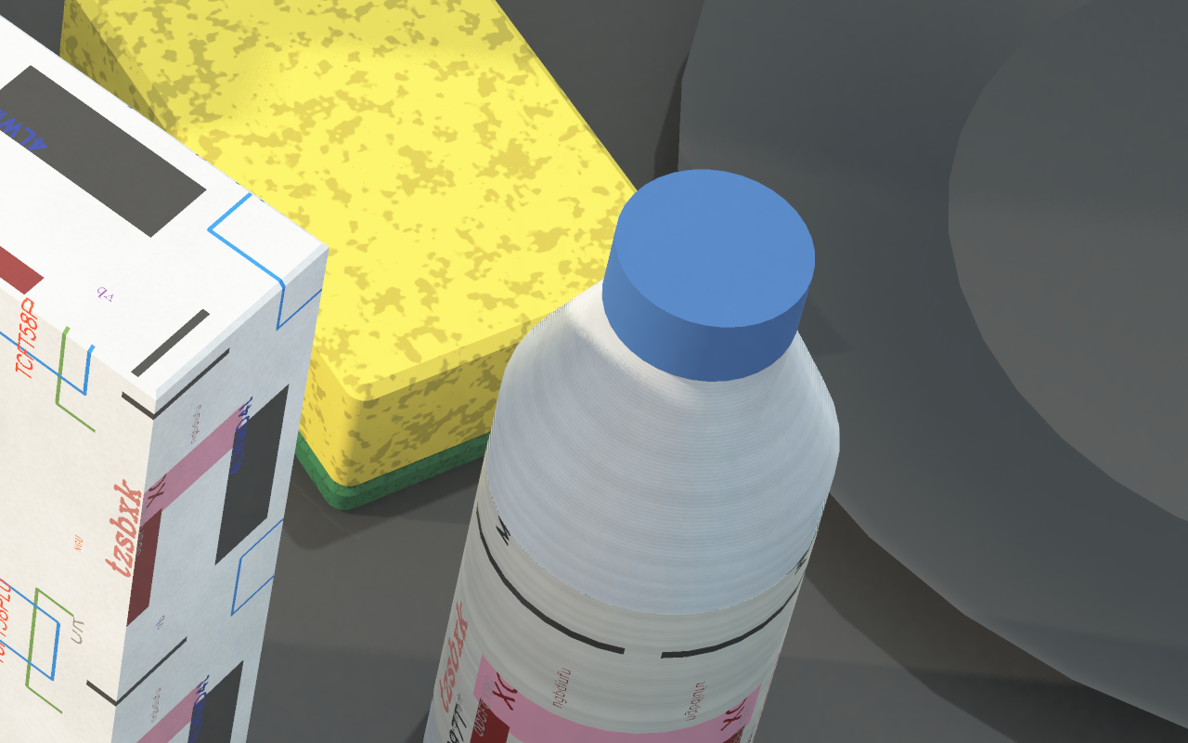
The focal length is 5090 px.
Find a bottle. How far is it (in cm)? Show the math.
Location: (648, 488)
Opposite edges: (489, 438), (823, 511)
Apparent size = √((823 − 489)² + (511 − 438)²) = 342 px
Real size ≈ 5.2 cm
Distance from the camera = focal length × real size / apparent size = 5090 × 5.2 / 342 = 77.4 cm
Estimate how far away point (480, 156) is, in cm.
89.4
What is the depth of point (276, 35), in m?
0.904
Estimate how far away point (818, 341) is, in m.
0.907
